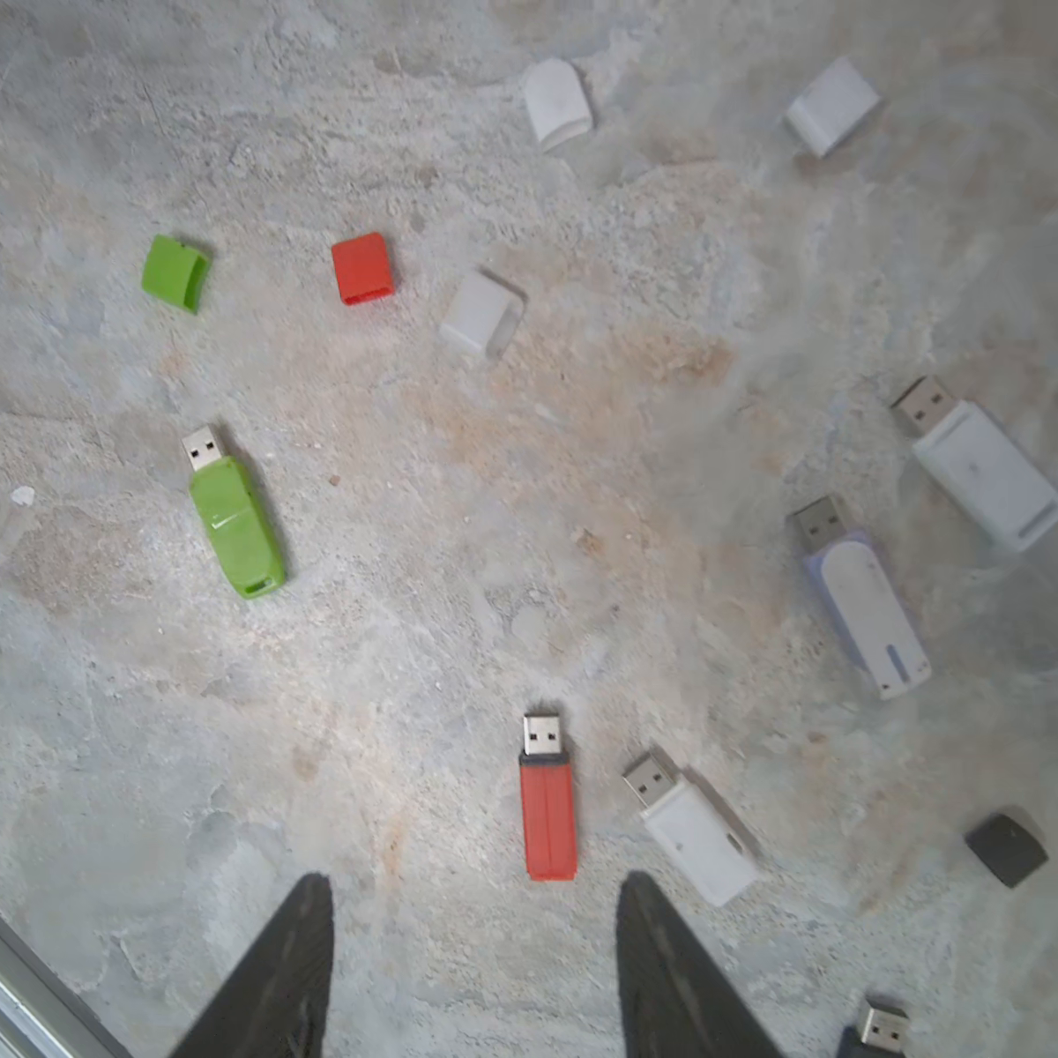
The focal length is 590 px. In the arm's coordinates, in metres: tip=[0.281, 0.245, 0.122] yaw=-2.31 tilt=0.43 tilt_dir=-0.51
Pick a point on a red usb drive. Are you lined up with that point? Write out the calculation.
Red usb drive: pixel (547, 808)
Where the gripper would land: (509, 702)
Error right in the image ≈ 0.013 m
Error up in the image ≈ -0.031 m
Image right, in the arm's axes = (cos(yaw), sin(yaw)) = (cos(-2.31), sin(-2.31)) = (-0.674, -0.739)
Image up, in the arm's axes = (-sin(yaw), cos(yaw)) = (0.739, -0.674)
Move = error right × image right + error up × image up = 0.013 × (-0.674, -0.739) + (-0.031) × (0.739, -0.674) = (-0.032, 0.011) m
New position = tip + move = (0.281, 0.245) + (-0.032, 0.011) = (0.249, 0.256) m
Length of the move = √((-0.032)² + 0.011²) = 0.034 m
Lined up (within 0.02 m)? 0.034 ≥ 0.02, so no
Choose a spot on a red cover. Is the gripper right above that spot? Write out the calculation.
Red cover: pixel (361, 266)
Where the gripper would land: (509, 702)
Error right in the image ≈ -0.048 m
Error up in the image ≈ 0.135 m
Image right, in the arm's axes = (cos(yaw), sin(yaw)) = (cos(-2.31), sin(-2.31)) = (-0.674, -0.739)
Image up, in the arm's axes = (-sin(yaw), cos(yaw)) = (0.739, -0.674)
Move = error right × image right + error up × image up = -0.048 × (-0.674, -0.739) + 0.135 × (0.739, -0.674) = (0.132, -0.056) m
New position = tip + move = (0.281, 0.245) + (0.132, -0.056) = (0.413, 0.189) m
Length of the move = √(0.132² + (-0.056)²) = 0.143 m
Lined up (within 0.02 m)? 0.143 ≥ 0.02, so no
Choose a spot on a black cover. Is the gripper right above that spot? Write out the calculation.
Black cover: pixel (1006, 849)
Where the gripper would land: (509, 702)
Error right in the image ≈ 0.154 m
Error up in the image ≈ -0.035 m
Image right, in the arm's axes = (cos(yaw), sin(yaw)) = (cos(-2.31), sin(-2.31)) = (-0.674, -0.739)
Image up, in the arm's axes = (-sin(yaw), cos(yaw)) = (0.739, -0.674)
Move = error right × image right + error up × image up = 0.154 × (-0.674, -0.739) + (-0.035) × (0.739, -0.674) = (-0.130, -0.090) m
New position = tip + move = (0.281, 0.245) + (-0.130, -0.090) = (0.151, 0.155) m
Length of the move = √((-0.130)² + (-0.090)²) = 0.158 m
Lined up (within 0.02 m)? 0.158 ≥ 0.02, so no
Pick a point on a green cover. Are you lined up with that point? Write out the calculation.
Green cover: pixel (175, 273)
Where the gripper would land: (509, 702)
Error right in the image ≈ -0.112 m
Error up in the image ≈ 0.135 m
Image right, in the arm's axes = (cos(yaw), sin(yaw)) = (cos(-2.31), sin(-2.31)) = (-0.674, -0.739)
Image up, in the arm's axes = (-sin(yaw), cos(yaw)) = (0.739, -0.674)
Move = error right × image right + error up × image up = -0.112 × (-0.674, -0.739) + 0.135 × (0.739, -0.674) = (0.175, -0.008) m
New position = tip + move = (0.281, 0.245) + (0.175, -0.008) = (0.456, 0.237) m
Length of the move = √(0.175² + (-0.008)²) = 0.175 m
Lined up (within 0.02 m)? 0.175 ≥ 0.02, so no
